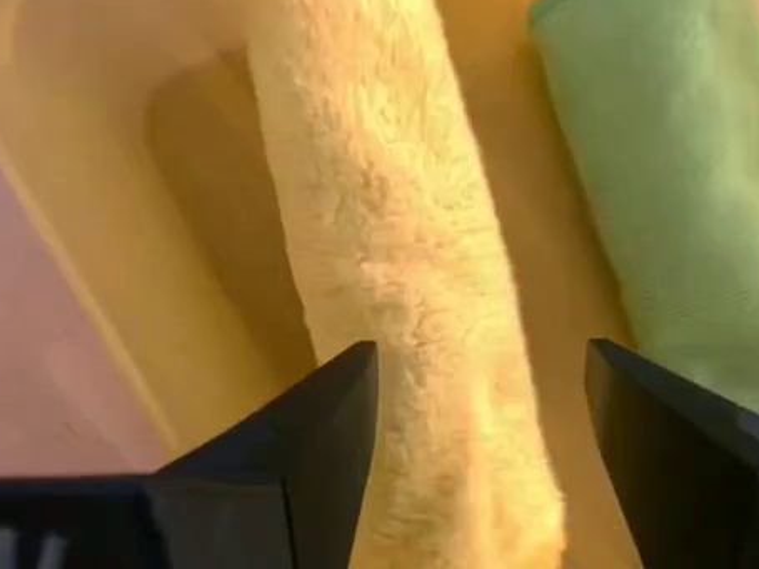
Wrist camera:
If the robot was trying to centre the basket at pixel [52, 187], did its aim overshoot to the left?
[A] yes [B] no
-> B
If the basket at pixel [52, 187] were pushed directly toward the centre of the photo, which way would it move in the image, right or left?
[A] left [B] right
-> B
